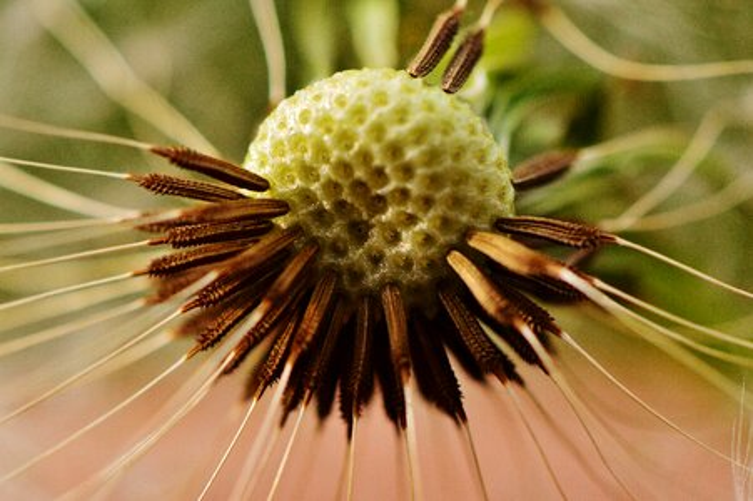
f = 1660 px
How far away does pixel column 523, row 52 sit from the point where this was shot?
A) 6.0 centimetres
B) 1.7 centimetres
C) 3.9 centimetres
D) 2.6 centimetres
A

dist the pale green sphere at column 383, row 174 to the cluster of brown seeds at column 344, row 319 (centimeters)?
0.5 centimetres

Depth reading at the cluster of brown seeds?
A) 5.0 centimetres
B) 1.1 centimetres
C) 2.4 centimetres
A

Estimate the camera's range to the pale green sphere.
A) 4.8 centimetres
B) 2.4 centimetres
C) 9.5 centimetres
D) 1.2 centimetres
A

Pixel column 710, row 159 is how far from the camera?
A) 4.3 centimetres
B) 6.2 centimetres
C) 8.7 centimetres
B

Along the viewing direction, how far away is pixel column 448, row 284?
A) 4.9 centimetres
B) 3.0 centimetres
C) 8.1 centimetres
A

